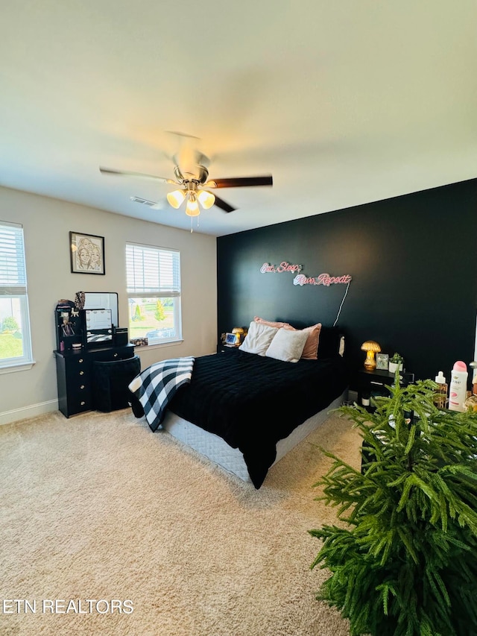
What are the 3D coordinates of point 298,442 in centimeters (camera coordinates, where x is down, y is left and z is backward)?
(122, -59, -258)

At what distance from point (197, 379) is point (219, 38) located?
2.39m

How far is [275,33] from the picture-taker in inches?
47.1

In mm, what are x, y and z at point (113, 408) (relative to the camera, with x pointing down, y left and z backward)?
(1122, 1553, -3260)

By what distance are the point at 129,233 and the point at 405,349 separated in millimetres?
4078

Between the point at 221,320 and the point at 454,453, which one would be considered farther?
the point at 221,320

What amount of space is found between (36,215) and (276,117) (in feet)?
9.72

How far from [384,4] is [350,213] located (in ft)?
8.60

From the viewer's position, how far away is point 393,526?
668mm

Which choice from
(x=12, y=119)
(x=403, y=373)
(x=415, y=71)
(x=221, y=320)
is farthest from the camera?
(x=221, y=320)

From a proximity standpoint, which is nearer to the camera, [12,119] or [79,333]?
[12,119]

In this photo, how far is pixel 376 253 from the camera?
3355mm

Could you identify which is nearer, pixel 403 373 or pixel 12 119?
pixel 12 119

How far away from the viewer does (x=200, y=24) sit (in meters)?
1.17

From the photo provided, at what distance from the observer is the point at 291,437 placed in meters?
2.44

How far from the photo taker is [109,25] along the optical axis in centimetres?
118

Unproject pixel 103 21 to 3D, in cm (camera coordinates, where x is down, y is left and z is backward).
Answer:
(-131, 60, -116)

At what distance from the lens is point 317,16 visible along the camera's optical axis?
112cm

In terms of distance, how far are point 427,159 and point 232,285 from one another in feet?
11.1

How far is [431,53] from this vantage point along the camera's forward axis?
1.29 metres

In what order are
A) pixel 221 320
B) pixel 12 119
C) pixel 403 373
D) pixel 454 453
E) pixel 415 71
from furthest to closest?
1. pixel 221 320
2. pixel 403 373
3. pixel 12 119
4. pixel 415 71
5. pixel 454 453

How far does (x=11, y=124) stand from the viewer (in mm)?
1814

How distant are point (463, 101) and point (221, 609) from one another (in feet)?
10.1
